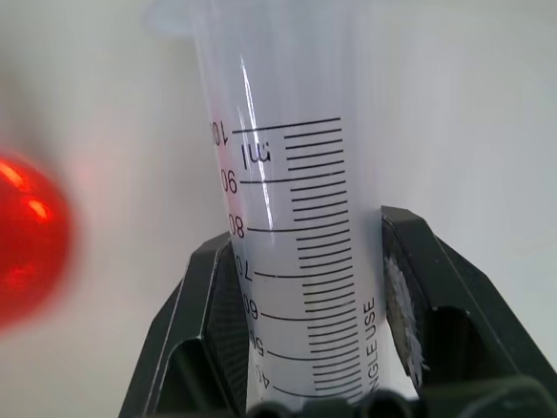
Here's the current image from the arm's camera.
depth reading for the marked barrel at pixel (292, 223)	74 mm
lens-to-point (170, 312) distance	67 mm
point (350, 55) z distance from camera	73 mm
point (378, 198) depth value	80 mm
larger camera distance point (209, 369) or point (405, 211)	Point (405, 211)
